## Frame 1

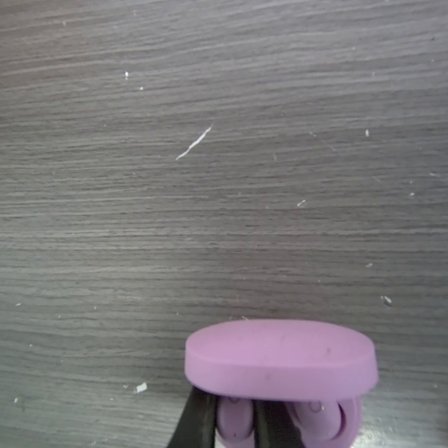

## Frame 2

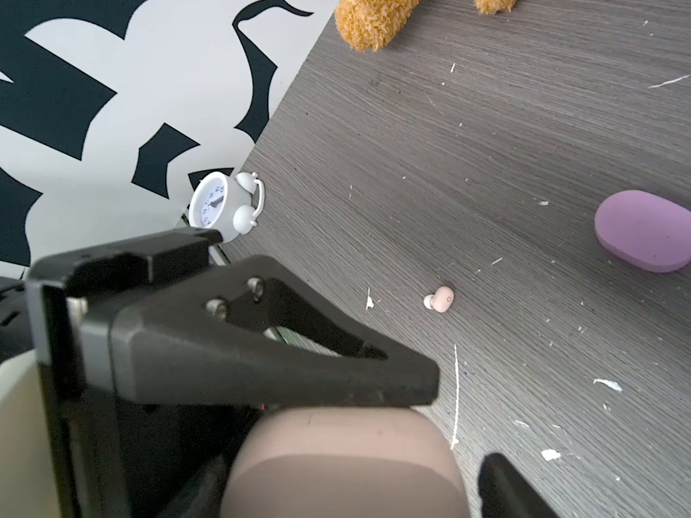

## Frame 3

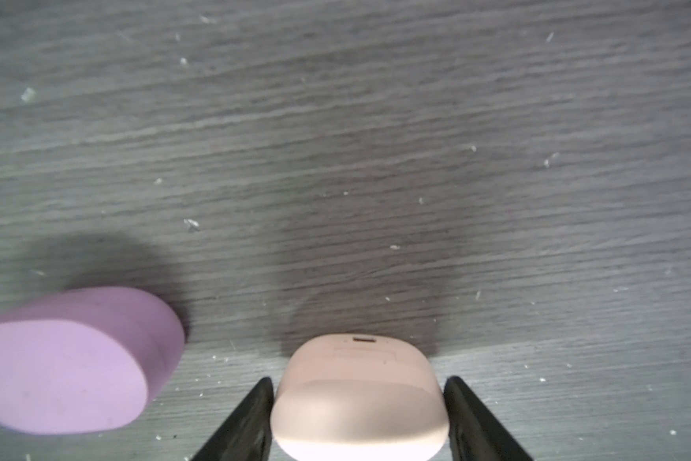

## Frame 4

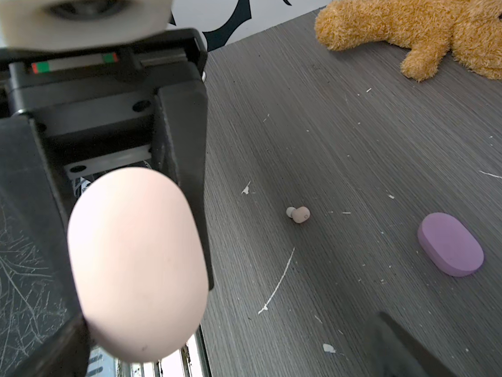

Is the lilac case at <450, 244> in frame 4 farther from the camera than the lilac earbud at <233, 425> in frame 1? Yes.
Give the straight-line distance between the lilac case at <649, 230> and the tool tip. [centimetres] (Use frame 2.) 25.0 cm.
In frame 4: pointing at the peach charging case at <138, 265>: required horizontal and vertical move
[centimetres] Left: 2.8 cm / up: 1.5 cm.
